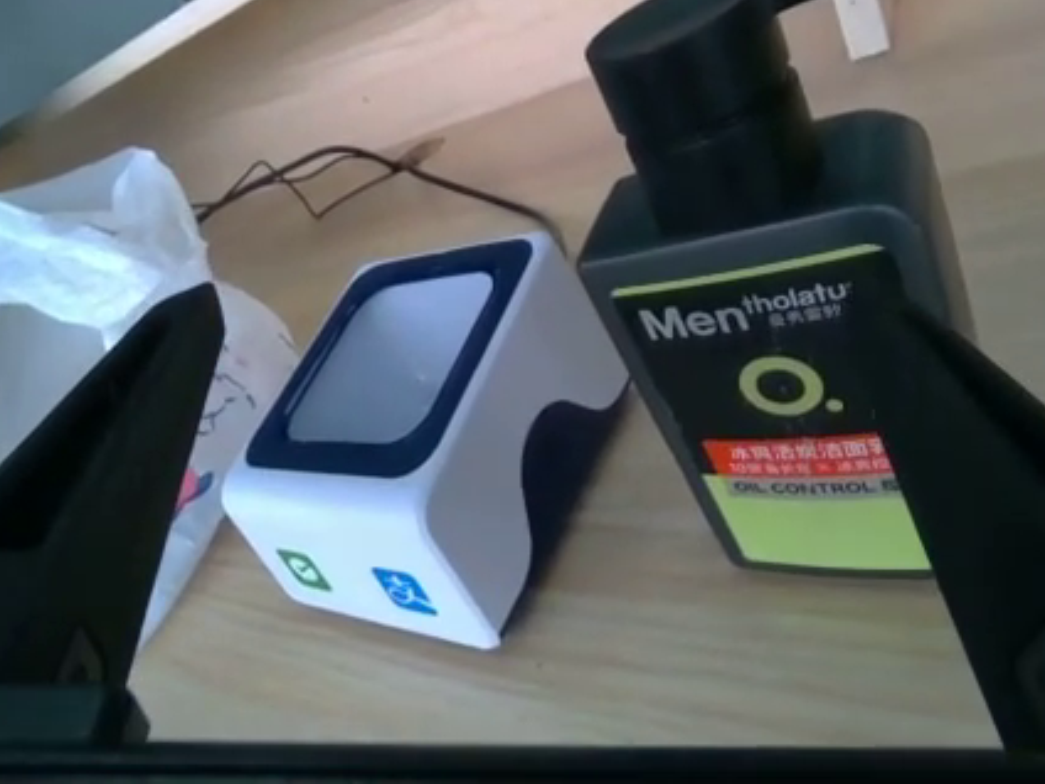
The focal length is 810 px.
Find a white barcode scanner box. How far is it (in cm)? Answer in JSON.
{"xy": [407, 479], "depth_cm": 20.5}
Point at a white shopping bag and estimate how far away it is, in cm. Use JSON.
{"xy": [45, 262], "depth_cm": 42.0}
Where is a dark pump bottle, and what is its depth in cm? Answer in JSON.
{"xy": [772, 213], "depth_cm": 13.7}
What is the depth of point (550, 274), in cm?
24.6
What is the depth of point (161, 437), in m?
0.097
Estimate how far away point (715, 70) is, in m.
0.127
